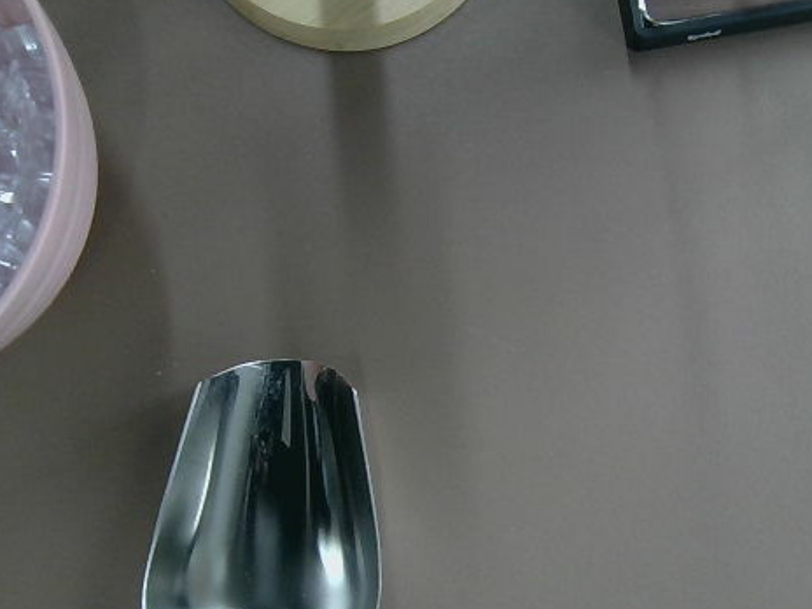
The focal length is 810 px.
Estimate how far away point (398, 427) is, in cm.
38.3
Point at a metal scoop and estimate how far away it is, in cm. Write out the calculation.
Location: (261, 583)
Opposite edges: (151, 553), (377, 604)
Span in pixels = sqrt((377 - 151)**2 + (604 - 553)**2) = 232 px
Physical span ~ 9.8 cm
Depth = focal length * physical span / span in pixels = 810 * 9.8 / 232 = 34.2 cm
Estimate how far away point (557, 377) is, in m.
0.386
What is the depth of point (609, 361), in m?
0.387
